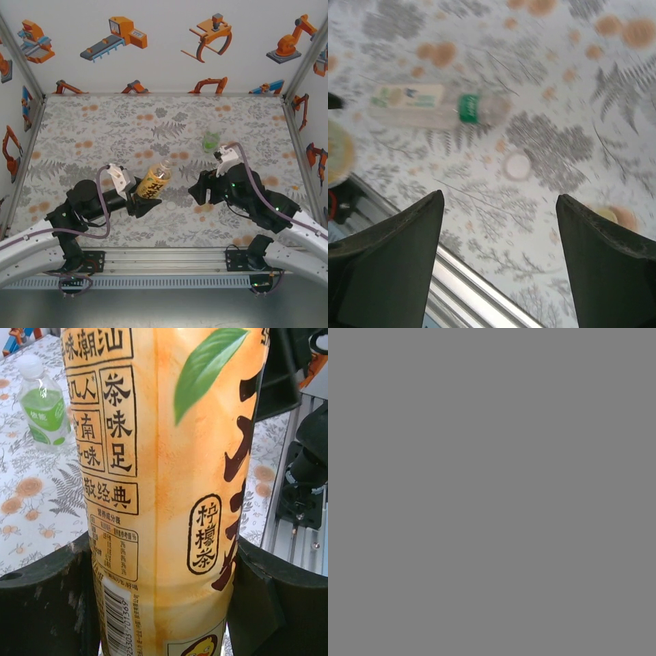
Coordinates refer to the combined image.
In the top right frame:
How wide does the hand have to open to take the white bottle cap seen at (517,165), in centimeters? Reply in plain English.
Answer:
Around 4.0 cm across.
